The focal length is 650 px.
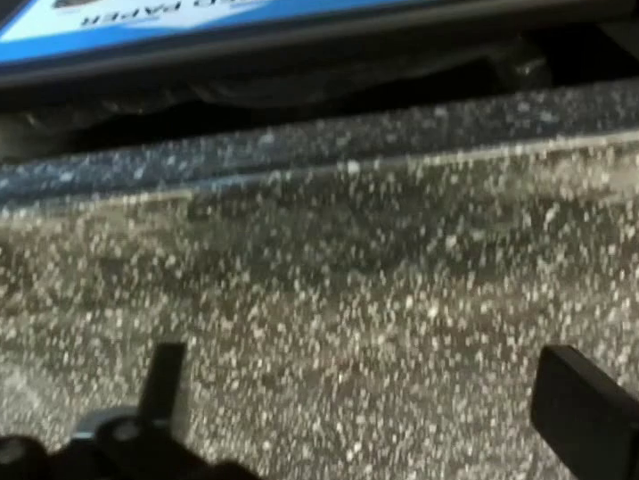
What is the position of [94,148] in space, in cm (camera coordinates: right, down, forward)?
(-15.2, -6.2, 43.0)

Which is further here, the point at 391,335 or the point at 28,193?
the point at 391,335

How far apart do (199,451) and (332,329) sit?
0.308ft

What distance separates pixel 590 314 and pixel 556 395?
101mm

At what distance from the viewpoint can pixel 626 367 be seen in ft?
0.868

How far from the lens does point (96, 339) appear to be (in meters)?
0.243

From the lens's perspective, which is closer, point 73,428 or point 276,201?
point 276,201

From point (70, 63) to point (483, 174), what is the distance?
260 mm

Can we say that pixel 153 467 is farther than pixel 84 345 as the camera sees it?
No

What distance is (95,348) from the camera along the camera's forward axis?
9.67 inches

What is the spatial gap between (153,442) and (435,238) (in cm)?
13.9

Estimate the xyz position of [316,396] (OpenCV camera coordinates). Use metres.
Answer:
(-0.001, 0.064, 0.267)

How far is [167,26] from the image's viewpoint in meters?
0.390

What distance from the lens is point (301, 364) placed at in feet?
0.841

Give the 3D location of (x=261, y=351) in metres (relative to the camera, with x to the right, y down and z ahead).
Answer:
(-0.023, 0.043, 0.251)

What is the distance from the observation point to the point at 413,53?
1.255 feet

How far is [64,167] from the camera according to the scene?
0.738 feet

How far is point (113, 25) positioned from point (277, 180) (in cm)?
25.7

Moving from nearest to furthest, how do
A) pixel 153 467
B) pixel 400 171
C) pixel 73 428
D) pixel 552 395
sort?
pixel 153 467, pixel 552 395, pixel 400 171, pixel 73 428

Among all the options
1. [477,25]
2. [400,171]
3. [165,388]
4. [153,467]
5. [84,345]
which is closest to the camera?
[153,467]

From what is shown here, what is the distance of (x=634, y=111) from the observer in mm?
214

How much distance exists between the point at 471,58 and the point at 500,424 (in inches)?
8.29

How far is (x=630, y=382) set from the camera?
27.0 cm
